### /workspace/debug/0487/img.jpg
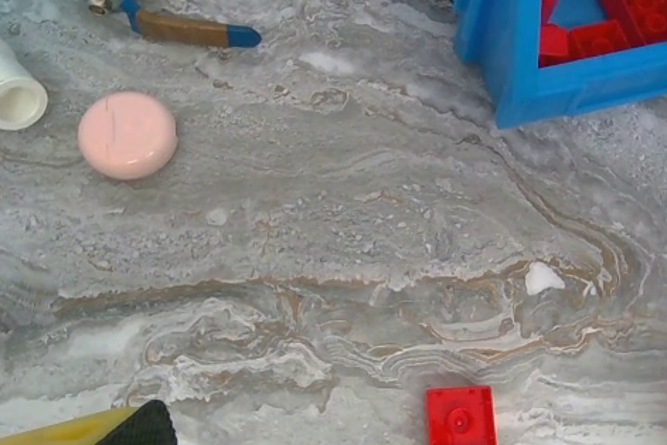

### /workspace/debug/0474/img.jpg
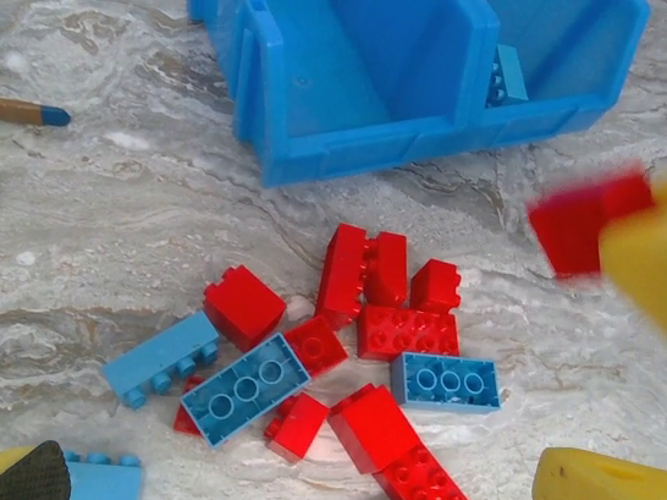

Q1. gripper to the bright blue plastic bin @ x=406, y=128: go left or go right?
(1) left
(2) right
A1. 2

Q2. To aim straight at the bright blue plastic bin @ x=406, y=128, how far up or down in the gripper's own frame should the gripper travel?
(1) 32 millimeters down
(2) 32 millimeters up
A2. 2

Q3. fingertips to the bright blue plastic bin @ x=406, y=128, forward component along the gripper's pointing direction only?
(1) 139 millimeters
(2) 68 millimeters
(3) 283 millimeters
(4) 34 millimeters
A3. 3

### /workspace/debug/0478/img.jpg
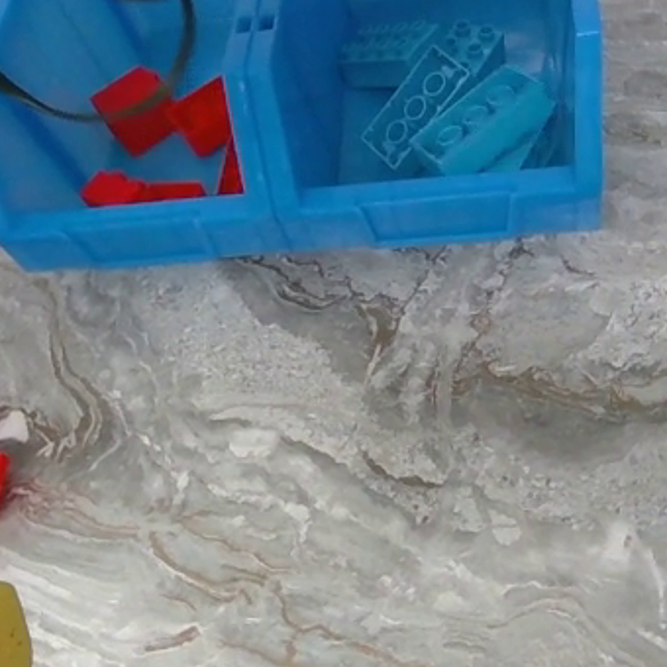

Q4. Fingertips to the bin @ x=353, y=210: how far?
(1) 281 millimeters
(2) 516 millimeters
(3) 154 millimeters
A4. 1

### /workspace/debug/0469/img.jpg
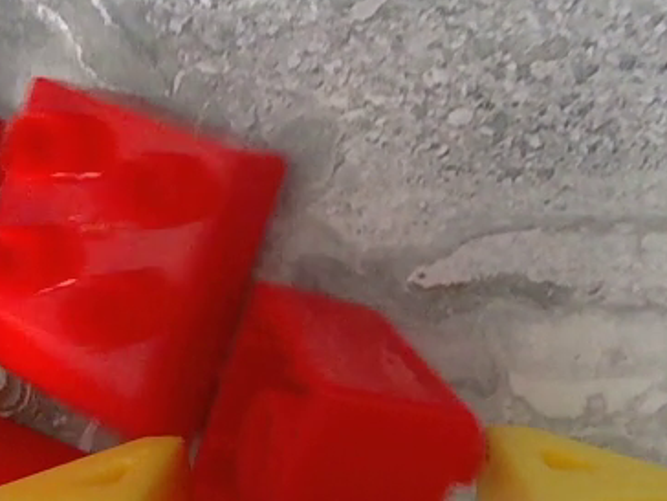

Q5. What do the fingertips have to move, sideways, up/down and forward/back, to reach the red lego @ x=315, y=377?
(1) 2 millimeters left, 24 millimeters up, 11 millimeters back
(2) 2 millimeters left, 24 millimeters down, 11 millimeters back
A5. 1

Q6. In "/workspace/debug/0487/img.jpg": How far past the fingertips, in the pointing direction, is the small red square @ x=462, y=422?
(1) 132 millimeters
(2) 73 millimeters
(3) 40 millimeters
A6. 1

